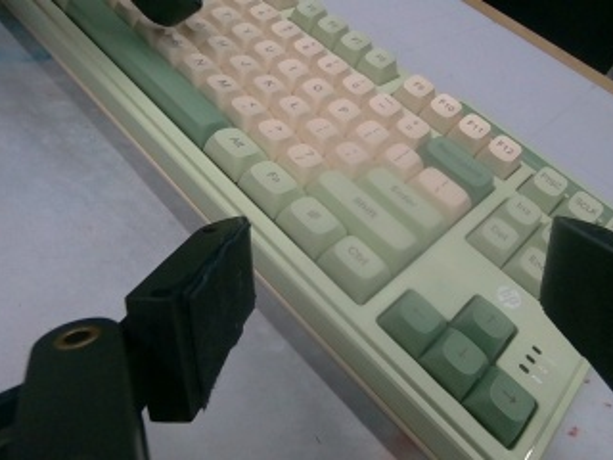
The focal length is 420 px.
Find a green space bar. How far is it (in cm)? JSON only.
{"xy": [181, 100], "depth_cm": 17.8}
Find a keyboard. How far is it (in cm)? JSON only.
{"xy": [401, 200], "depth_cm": 17.2}
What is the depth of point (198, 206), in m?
0.171
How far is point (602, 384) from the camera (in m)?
0.178
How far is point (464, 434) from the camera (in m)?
0.126
